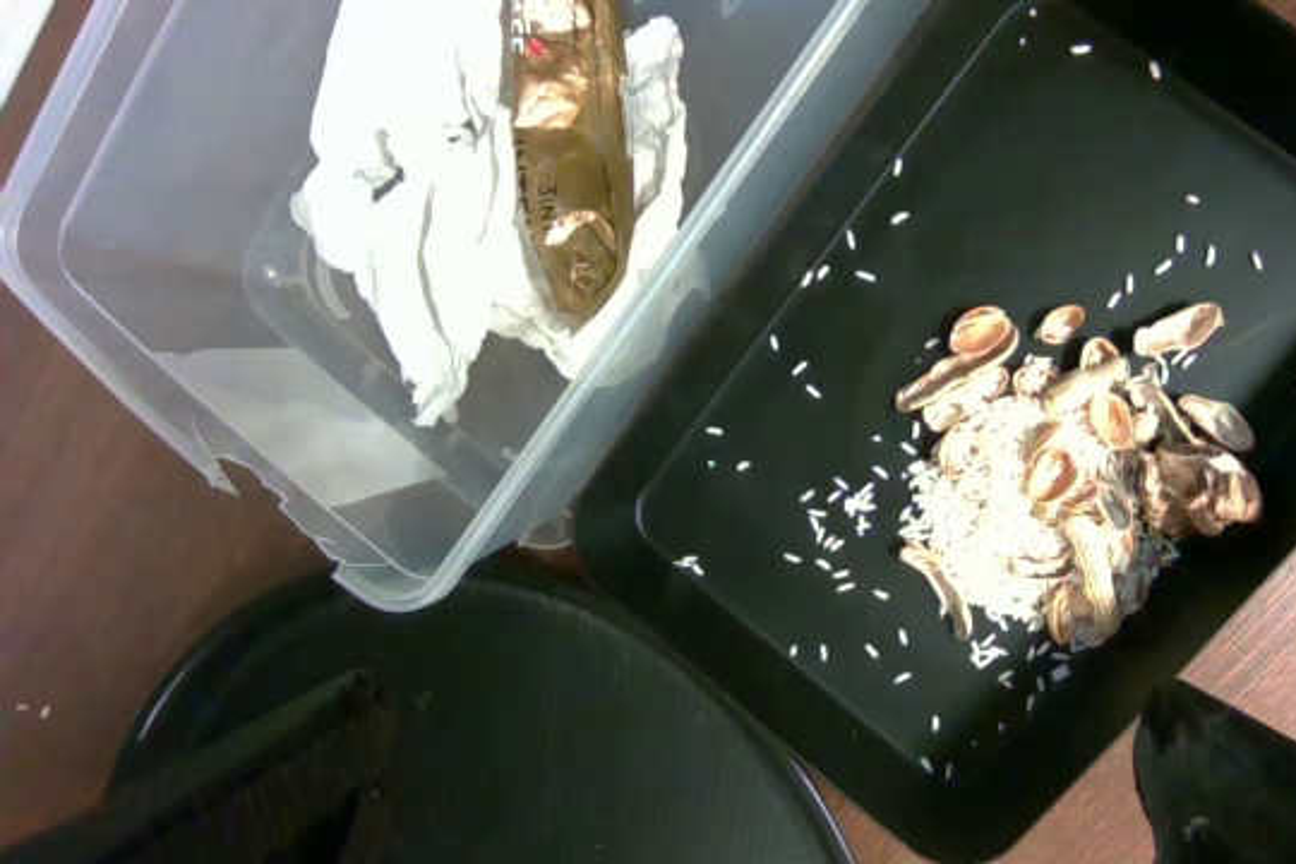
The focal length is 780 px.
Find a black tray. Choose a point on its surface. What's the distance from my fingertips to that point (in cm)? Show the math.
Where the fingertips would meet: at (759, 716), depth: about 9.5 cm
Black tray: at (1059, 147), depth: about 27.1 cm
Forward = object depth - fingertip depth = 27.1 - 9.5 = 17.6 cm
Right of the fingertips: about 10.4 cm
Down from the fingertips: about -13.3 cm
Distance = sqrt(forward^2 + right^2 + down^2) = sqrt(17.6^2 + 10.4^2 + (-13.3)^2) = 24.4 cm
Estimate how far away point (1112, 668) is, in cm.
27.0
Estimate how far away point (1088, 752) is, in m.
0.250
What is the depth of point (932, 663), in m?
0.292
